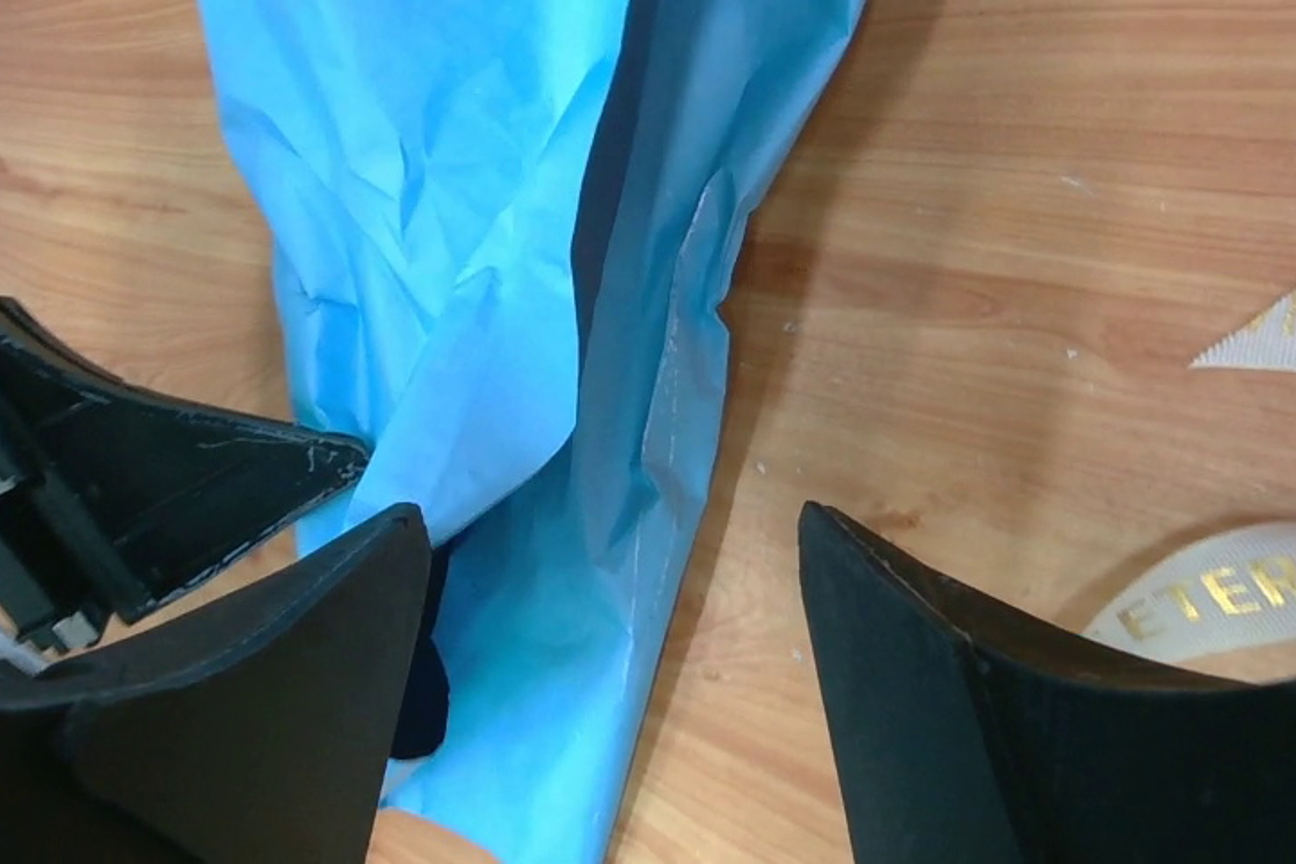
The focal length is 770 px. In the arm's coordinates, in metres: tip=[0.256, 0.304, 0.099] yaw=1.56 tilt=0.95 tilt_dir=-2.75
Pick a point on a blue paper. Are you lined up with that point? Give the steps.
Blue paper: at (524, 368)
Going straight down, the gripper lands at: (739, 481)
Error right in the picture: about -0.031 m
Error up in the picture: about 0.031 m
Picture right, in the arm's axes = (cos(yaw), sin(yaw)) = (cos(1.56), sin(1.56)) = (0.011, 1.000)
Picture up, in the arm's axes = (-sin(yaw), cos(yaw)) = (-1.000, 0.011)
Move = error right * picture right + error up * picture up = -0.031 * (0.011, 1.000) + 0.031 * (-1.000, 0.011) = (-0.031, -0.031) m
New position = tip + move = (0.256, 0.304) + (-0.031, -0.031) = (0.225, 0.273) m
Distance to move = sqrt((-0.031)^2 + (-0.031)^2) = 0.044 m
Lined up (within 0.02 m)? 0.044 >= 0.02, so no
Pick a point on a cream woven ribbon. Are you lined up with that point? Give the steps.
Cream woven ribbon: at (1271, 584)
Going straight down, the gripper lands at: (739, 481)
Error right in the picture: about 0.121 m
Error up in the picture: about -0.018 m
Picture right, in the arm's axes = (cos(yaw), sin(yaw)) = (cos(1.56), sin(1.56)) = (0.011, 1.000)
Picture up, in the arm's axes = (-sin(yaw), cos(yaw)) = (-1.000, 0.011)
Move = error right * picture right + error up * picture up = 0.121 * (0.011, 1.000) + (-0.018) * (-1.000, 0.011) = (0.019, 0.121) m
New position = tip + move = (0.256, 0.304) + (0.019, 0.121) = (0.275, 0.425) m
Distance to move = sqrt(0.019^2 + 0.121^2) = 0.122 m
Lined up (within 0.02 m)? 0.122 >= 0.02, so no
